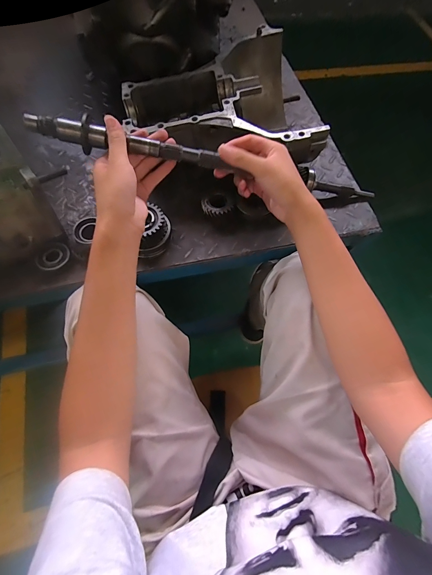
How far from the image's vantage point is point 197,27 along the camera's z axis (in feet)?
1.728

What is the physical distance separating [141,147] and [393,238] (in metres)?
1.307

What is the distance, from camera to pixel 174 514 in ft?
1.195

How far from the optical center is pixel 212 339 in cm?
109.2

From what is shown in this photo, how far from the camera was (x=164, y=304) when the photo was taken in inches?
39.63

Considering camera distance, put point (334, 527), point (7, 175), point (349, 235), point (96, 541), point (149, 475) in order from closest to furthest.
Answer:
point (96, 541), point (334, 527), point (149, 475), point (7, 175), point (349, 235)

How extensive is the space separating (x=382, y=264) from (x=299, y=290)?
114.3 centimetres

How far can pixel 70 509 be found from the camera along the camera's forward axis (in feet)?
0.742

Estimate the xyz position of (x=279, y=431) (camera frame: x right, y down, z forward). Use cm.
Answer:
(9.3, 20.9, 41.3)

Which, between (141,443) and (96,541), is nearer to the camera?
(96,541)

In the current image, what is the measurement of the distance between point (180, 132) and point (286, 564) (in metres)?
0.529

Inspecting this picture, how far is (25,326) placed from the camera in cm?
104.6

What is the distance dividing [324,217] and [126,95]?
39.1 centimetres

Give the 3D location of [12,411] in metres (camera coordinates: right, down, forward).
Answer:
(-0.691, 0.422, 0.971)

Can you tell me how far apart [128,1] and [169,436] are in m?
0.642

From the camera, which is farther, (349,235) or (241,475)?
(349,235)

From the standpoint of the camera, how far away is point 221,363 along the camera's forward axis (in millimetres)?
1073

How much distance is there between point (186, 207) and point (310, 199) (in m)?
0.220

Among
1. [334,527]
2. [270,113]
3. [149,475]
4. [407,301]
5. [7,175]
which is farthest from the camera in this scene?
[407,301]

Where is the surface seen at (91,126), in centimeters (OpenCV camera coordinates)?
(-14.3, -18.6, 32.8)

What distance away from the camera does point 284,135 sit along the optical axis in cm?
40.1

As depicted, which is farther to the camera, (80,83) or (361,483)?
(80,83)

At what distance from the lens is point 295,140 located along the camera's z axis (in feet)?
1.308
